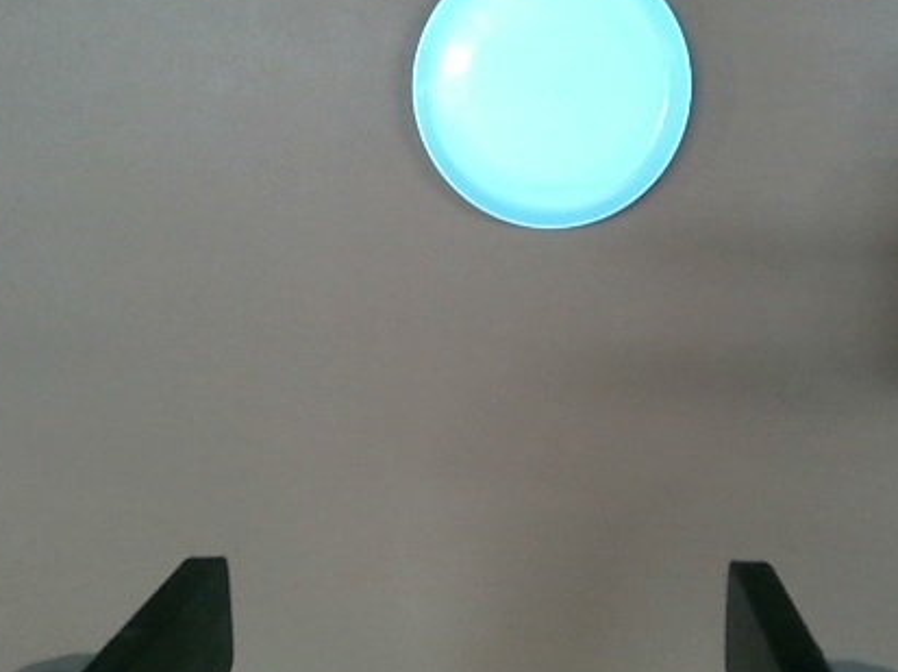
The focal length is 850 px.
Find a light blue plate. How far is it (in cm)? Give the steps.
Position in the image: (551, 68)
Edges: (414, 85), (690, 85)
Size in the image = 690 - 414 = 276 px
Physical size: about 18.6 cm
Depth = focal length * physical size / size in the image = 850 * 18.6 / 276 = 57.3 cm
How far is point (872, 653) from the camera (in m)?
0.662
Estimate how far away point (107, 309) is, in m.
0.611
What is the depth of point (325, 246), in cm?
60.1
